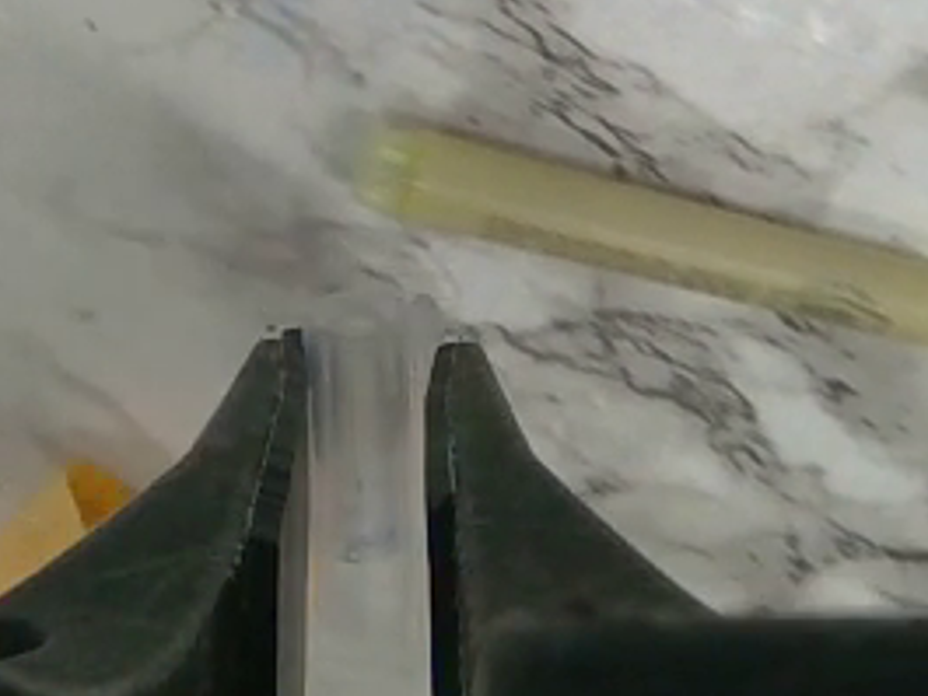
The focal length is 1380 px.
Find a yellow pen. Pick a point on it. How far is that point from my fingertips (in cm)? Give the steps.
Where the fingertips would meet: pixel (387, 375), depth ≈ 14.9 cm
Yellow pen: pixel (442, 183), depth ≈ 16.3 cm
Ahead = object depth - fingertip depth = 16.3 - 14.9 = 1.4 cm
Right of the fingertips ≈ 0.6 cm
Down from the fingertips ≈ -2.1 cm
Total distance = √(ahead² + right² + down²) = √(1.4² + 0.6² + (-2.1)²) = 2.6 cm
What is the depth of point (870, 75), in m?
0.18
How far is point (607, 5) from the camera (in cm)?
17.0
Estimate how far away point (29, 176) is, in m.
0.17
